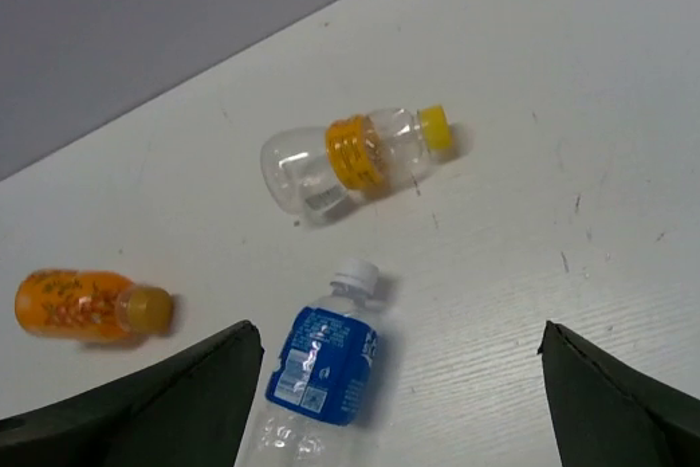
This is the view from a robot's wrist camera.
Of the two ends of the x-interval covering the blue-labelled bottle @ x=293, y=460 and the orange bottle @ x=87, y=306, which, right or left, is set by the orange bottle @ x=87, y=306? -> Left.
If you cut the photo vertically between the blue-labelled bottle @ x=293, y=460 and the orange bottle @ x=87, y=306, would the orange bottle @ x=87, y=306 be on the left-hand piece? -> Yes.
